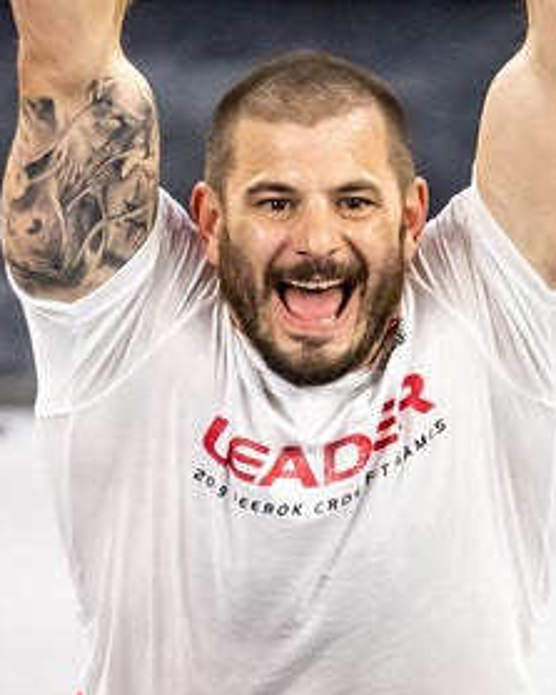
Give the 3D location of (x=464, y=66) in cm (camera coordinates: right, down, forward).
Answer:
(46, -70, 1357)

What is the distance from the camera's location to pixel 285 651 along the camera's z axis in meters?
6.36

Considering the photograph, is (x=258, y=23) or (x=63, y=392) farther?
(x=258, y=23)

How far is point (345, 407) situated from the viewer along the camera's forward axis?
20.6 ft

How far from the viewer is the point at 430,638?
6.39 metres

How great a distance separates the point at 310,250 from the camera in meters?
5.96

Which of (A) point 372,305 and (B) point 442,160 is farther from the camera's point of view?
(B) point 442,160

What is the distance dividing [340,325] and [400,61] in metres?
7.53

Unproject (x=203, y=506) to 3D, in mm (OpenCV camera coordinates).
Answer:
(-86, 183, 6299)

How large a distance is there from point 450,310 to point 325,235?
0.46 metres

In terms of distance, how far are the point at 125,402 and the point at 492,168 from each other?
19.9 inches

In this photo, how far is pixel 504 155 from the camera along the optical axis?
6.18 meters

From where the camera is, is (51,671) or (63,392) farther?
(51,671)

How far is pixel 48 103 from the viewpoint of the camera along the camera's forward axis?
6158 millimetres

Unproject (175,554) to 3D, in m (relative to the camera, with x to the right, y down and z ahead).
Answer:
(-0.12, 0.24, 6.38)

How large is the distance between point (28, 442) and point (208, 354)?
5.51 metres

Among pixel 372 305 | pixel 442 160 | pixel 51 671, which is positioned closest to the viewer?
pixel 372 305

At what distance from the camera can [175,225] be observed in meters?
6.50

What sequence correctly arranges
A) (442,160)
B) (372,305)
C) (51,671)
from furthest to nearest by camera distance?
(442,160)
(51,671)
(372,305)

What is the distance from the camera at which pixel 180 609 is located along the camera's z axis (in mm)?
6432

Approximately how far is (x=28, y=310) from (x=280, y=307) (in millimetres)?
405

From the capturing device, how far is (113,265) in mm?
6264

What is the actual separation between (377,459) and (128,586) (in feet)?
1.30
